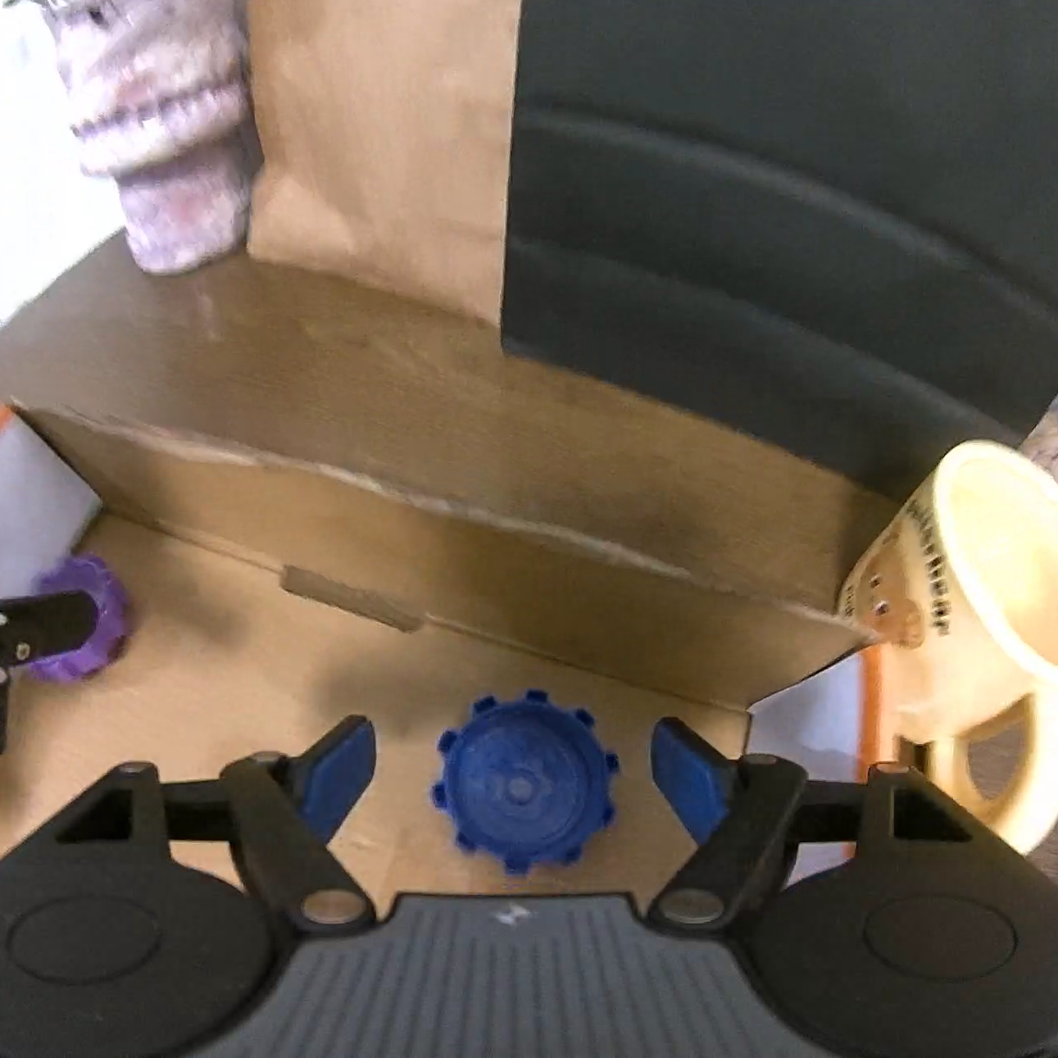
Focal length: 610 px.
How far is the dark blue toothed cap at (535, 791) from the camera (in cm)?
18.0
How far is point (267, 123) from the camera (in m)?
0.282
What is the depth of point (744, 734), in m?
0.195
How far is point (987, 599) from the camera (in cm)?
14.2
